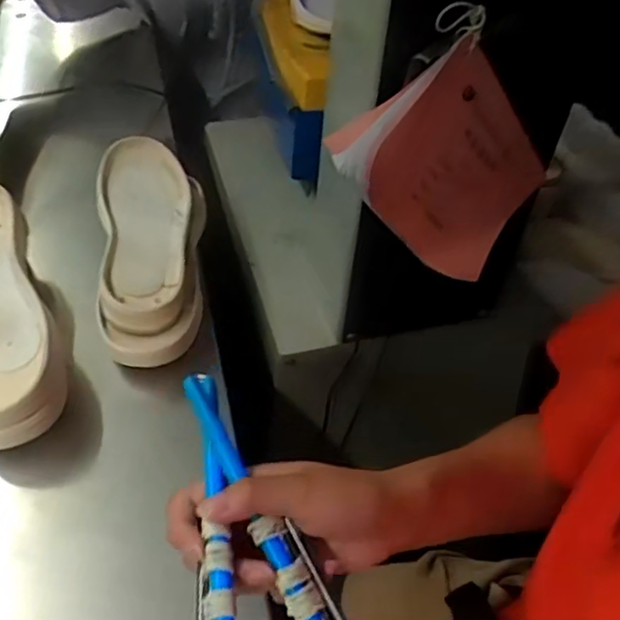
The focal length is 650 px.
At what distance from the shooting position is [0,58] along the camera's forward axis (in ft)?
3.378

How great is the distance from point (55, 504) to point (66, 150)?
1.612 feet

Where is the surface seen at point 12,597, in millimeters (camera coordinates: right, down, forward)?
(-198, 192, 423)

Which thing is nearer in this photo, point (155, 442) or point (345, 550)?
point (345, 550)

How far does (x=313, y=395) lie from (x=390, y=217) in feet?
0.839

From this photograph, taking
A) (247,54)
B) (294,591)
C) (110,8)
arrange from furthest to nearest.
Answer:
(247,54) > (110,8) > (294,591)

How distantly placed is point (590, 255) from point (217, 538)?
76.0 centimetres

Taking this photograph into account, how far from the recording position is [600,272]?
90.9 centimetres

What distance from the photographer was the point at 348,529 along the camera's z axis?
13.18 inches

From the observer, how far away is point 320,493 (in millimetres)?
326

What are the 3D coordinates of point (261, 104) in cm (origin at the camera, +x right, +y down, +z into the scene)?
(-8.9, -37.4, 118.1)

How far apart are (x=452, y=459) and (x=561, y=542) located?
0.077m

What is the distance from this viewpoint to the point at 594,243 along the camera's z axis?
0.913 metres

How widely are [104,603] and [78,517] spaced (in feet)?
0.241

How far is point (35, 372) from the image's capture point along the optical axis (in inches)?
19.46

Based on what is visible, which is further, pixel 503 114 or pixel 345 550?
pixel 503 114

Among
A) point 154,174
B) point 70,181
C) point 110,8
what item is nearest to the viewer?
point 154,174

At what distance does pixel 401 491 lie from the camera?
0.358 metres

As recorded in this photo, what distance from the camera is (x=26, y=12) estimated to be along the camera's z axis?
3.160ft

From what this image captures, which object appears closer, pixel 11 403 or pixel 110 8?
pixel 11 403

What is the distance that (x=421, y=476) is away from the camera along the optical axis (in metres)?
0.374

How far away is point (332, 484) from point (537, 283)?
1.994ft

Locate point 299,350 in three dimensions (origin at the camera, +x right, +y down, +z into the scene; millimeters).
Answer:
(-11, 41, 661)
